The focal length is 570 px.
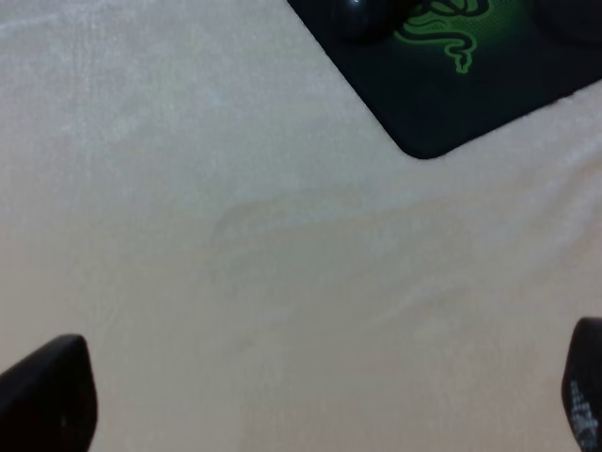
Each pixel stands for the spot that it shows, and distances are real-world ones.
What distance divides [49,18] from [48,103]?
9.8 centimetres

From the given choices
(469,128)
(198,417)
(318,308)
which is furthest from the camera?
(469,128)

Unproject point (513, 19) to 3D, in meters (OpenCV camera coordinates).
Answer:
(0.174, -0.177, 0.485)

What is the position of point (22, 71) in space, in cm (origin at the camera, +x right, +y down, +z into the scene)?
(-23.0, -12.8, 46.5)

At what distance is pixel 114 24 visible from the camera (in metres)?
0.491

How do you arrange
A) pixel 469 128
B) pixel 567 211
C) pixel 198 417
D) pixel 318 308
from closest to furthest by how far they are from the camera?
pixel 198 417
pixel 318 308
pixel 567 211
pixel 469 128

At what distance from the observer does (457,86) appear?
0.449 metres

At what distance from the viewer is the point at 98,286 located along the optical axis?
1.218ft

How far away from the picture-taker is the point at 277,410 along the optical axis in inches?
13.05

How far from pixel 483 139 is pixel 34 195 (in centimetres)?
32.7

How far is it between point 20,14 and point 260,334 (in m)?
0.364

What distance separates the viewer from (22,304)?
14.41 inches

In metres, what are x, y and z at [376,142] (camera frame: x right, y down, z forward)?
(0.052, -0.065, 0.426)

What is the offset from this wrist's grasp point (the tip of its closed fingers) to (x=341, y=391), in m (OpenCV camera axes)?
(0.017, 0.065, 0.212)

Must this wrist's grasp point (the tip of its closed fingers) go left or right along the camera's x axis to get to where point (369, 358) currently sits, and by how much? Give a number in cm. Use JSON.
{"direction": "right", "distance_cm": 3.5}

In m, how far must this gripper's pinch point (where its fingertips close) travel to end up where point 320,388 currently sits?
0.223

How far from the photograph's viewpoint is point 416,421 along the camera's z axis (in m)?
0.328

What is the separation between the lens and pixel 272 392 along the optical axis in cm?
33.6

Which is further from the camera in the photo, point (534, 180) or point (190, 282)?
point (534, 180)

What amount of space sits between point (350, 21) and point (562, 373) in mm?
305

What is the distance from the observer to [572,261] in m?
0.376

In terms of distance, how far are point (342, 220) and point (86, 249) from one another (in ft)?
0.571

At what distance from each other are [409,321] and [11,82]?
362 mm

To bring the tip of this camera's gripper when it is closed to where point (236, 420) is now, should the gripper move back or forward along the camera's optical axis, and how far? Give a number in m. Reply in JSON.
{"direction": "forward", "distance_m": 0.205}

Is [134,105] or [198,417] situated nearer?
[198,417]

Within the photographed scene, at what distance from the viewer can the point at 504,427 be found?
326 millimetres

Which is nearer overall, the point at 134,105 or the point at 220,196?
the point at 220,196
